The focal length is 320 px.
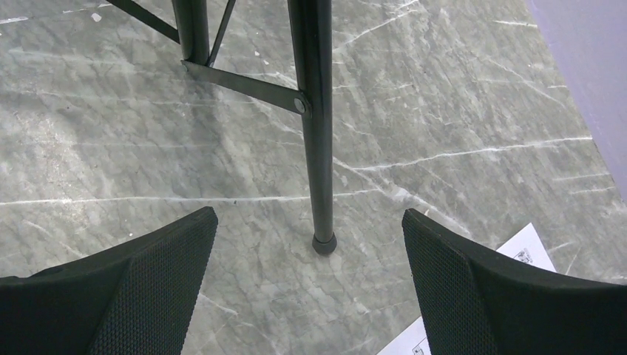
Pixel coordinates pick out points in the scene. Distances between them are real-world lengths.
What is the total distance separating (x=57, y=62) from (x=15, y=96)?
35mm

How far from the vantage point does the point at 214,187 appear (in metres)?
0.246

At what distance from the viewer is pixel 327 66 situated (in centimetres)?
11.2

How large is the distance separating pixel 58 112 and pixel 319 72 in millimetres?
215

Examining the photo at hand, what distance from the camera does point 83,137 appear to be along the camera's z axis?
0.740 feet

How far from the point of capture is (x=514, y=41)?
0.371 metres

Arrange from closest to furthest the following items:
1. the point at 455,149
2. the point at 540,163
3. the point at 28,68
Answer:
the point at 28,68
the point at 455,149
the point at 540,163

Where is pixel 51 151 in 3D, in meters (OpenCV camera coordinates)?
(-0.184, -0.017, 0.218)

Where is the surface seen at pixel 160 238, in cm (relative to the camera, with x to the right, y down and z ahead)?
(-5.1, 2.0, 10.3)

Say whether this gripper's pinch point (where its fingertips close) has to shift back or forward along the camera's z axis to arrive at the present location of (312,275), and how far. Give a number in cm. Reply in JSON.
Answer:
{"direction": "forward", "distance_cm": 10.6}

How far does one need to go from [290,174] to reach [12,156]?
0.189 meters

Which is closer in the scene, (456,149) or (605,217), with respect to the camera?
(456,149)

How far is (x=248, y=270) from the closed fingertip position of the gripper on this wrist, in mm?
117

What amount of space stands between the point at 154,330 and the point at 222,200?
0.506 feet

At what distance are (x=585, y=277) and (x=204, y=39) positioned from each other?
0.430 m

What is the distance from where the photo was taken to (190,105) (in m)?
0.251

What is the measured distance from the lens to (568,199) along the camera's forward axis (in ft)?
1.150

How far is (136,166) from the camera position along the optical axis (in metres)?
0.232

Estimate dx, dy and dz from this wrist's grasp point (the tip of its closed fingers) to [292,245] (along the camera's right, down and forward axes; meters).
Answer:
(-0.016, 0.037, 0.105)

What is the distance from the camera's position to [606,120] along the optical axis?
15.15 inches

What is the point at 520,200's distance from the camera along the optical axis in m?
0.330

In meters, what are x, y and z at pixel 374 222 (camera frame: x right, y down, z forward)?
(0.048, 0.041, 0.279)

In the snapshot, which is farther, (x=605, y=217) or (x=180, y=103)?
(x=605, y=217)

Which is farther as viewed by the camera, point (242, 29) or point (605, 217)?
point (605, 217)

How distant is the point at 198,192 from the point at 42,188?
0.099 m

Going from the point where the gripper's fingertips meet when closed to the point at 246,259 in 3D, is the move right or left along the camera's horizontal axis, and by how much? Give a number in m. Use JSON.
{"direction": "left", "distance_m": 0.049}

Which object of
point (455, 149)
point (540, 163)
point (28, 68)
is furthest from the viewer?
point (540, 163)
